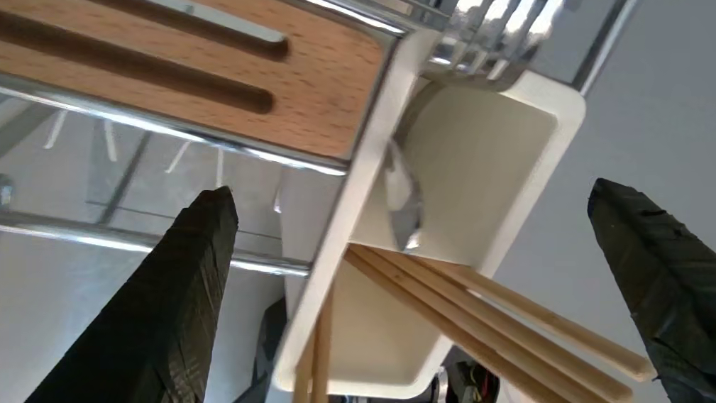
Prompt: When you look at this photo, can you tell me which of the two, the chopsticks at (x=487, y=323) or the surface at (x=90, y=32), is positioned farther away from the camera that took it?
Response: chopsticks at (x=487, y=323)

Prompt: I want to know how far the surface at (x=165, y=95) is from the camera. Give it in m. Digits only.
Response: 0.150

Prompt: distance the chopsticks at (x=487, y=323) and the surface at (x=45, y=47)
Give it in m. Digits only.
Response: 0.180

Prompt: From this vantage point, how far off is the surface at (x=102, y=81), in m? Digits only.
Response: 0.145

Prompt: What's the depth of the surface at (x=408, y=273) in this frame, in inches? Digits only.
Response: 8.9

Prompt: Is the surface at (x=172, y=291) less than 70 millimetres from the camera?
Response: No

